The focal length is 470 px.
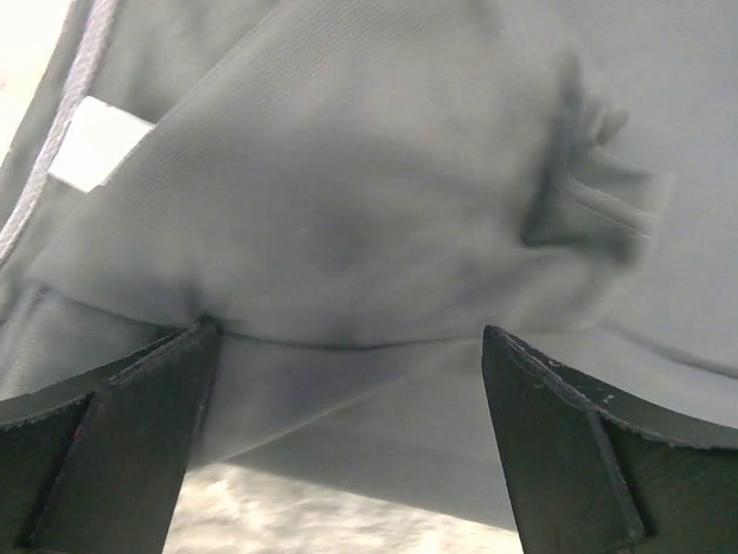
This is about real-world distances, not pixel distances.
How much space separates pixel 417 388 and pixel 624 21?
0.148 m

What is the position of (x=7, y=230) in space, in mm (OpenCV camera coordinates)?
(-103, -13, 130)

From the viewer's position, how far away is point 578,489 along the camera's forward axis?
82mm

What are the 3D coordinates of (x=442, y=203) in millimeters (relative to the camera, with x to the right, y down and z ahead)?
(25, -25, 159)

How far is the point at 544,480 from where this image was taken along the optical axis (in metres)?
0.097

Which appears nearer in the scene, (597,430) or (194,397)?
(597,430)

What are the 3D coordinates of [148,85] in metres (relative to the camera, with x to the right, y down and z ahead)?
(-0.061, -0.053, 0.127)

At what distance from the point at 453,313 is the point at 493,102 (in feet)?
0.243

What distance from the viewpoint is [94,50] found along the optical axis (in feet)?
0.400

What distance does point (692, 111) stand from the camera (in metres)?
0.172

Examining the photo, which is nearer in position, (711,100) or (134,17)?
(134,17)

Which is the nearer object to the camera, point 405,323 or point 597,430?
point 597,430

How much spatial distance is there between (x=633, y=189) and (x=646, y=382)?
9.3cm

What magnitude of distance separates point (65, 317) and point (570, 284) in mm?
174

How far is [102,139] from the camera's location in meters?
0.129

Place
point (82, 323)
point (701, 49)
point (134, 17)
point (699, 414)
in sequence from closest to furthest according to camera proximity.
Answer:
1. point (134, 17)
2. point (82, 323)
3. point (701, 49)
4. point (699, 414)

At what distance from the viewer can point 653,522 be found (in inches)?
2.47

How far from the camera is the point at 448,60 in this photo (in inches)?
5.69

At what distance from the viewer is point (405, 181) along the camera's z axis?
0.154m

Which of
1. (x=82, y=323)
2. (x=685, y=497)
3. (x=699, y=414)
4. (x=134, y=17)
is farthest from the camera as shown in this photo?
(x=699, y=414)

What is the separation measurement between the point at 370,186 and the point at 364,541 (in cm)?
15.3

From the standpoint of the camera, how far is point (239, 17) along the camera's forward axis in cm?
12.7

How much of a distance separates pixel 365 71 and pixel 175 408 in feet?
0.362
